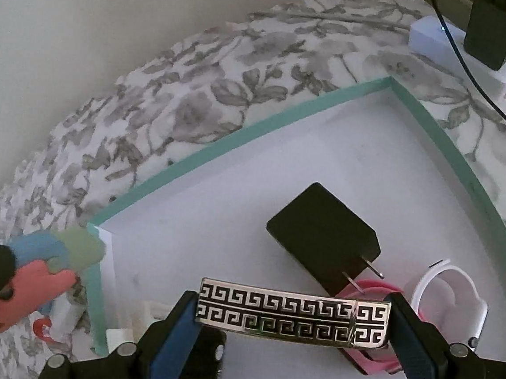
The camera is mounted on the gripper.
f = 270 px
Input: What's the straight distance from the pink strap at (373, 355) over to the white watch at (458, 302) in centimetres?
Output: 6.1cm
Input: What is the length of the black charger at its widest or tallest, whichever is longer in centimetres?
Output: 5.5cm
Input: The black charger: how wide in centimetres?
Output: 3.8cm
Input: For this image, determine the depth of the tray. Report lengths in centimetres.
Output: 19.0cm
